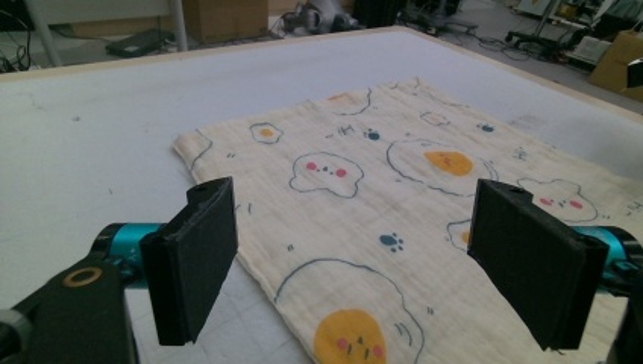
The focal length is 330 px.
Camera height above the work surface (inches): 5.9
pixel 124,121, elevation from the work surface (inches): 0.0
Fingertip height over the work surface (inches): 2.9
